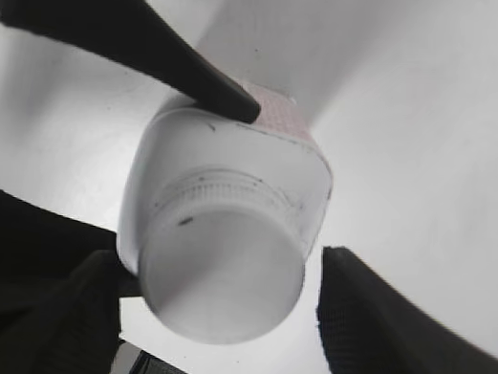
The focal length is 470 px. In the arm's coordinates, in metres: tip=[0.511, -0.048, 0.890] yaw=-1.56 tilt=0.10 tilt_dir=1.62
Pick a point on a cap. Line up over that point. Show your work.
Cap: at (221, 272)
Where the gripper would land: (220, 284)
Offset right in the picture: about 0.001 m
Offset up in the picture: about 0.012 m
Picture right, in the arm's axes = (cos(yaw), sin(yaw)) = (cos(-1.56), sin(-1.56)) = (0.011, -1.000)
Picture up, in the arm's axes = (-sin(yaw), cos(yaw)) = (1.000, 0.011)
Move = offset right * picture right + offset up * picture up = 0.001 * (0.011, -1.000) + 0.012 * (1.000, 0.011) = (0.012, -0.001) m
Target = tip + move = (0.511, -0.048) + (0.012, -0.001) = (0.523, -0.049) m
Distance to move = sqrt(0.012^2 + (-0.001)^2) = 0.012 m
Lined up already (within 0.02 m)? 0.012 < 0.02, so yes
